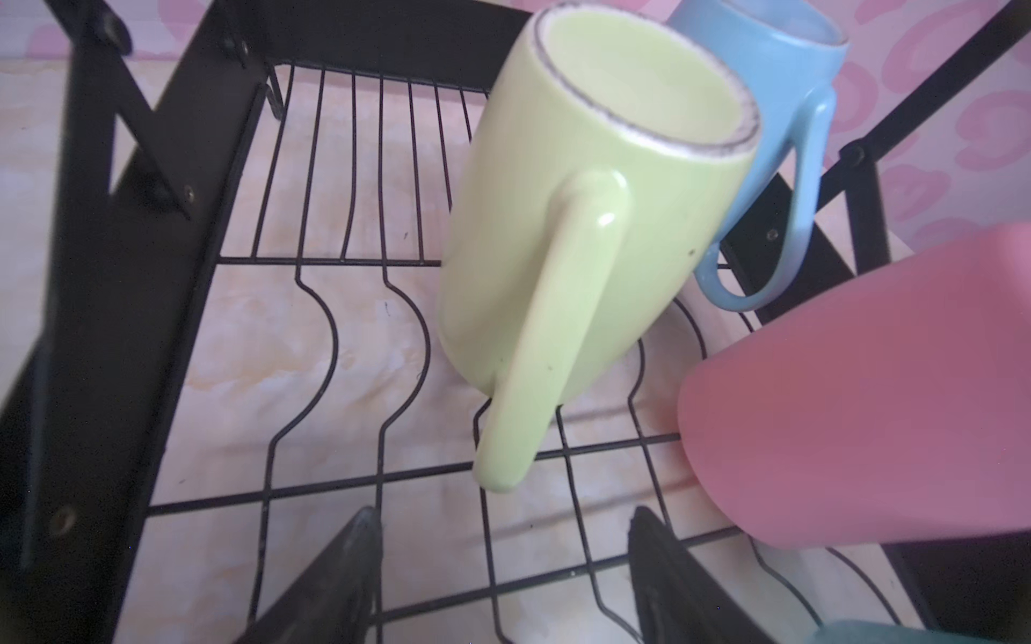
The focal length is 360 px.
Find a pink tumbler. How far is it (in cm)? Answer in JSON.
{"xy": [857, 421], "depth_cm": 10.1}
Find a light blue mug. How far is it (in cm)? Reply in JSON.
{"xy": [775, 41], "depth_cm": 12.0}
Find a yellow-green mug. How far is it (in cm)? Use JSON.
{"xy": [617, 137], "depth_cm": 6.9}
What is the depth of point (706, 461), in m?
0.146
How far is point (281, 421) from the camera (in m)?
0.133
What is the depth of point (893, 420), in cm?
9.4
